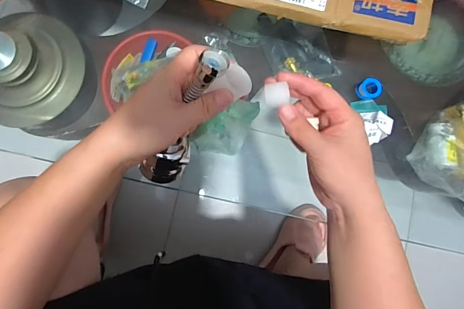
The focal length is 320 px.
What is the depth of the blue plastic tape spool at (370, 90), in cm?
40.8
